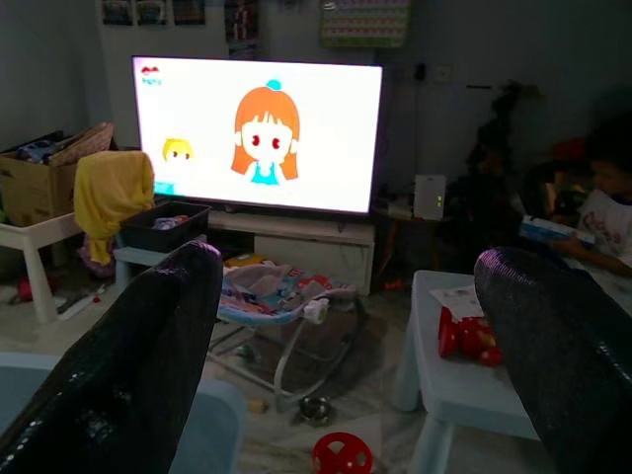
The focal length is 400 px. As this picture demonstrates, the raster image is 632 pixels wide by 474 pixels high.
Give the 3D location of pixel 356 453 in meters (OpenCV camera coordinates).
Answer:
(0.108, 0.560, 0.999)

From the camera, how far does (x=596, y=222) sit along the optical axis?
1.209 meters

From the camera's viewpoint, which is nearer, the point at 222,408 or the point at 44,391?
the point at 44,391

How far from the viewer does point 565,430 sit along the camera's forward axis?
70mm

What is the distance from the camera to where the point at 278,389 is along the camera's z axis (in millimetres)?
1095

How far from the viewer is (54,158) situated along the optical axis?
1.455m

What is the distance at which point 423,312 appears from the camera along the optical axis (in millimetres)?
915

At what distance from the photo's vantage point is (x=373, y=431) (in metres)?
1.126

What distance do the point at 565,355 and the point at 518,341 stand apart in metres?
0.014

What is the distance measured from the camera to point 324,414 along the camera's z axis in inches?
45.76

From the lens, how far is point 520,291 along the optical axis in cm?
8.2

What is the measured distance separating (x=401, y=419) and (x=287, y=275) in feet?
2.154

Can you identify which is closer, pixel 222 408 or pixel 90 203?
pixel 222 408

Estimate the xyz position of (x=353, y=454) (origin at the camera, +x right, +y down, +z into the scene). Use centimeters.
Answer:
(9.9, 56.3, 100.1)

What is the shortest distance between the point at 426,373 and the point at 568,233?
73.0 cm

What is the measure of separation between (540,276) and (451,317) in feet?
2.499

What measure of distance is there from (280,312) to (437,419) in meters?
0.769

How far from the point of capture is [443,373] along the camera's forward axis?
0.735 metres

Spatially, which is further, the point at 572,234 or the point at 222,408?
the point at 572,234

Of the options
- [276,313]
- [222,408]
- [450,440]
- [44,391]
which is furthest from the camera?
[276,313]

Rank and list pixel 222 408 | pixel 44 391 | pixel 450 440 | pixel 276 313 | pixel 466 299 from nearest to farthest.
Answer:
pixel 44 391 → pixel 222 408 → pixel 450 440 → pixel 466 299 → pixel 276 313

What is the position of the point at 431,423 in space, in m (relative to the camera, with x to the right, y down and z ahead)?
(0.212, 0.347, 0.717)
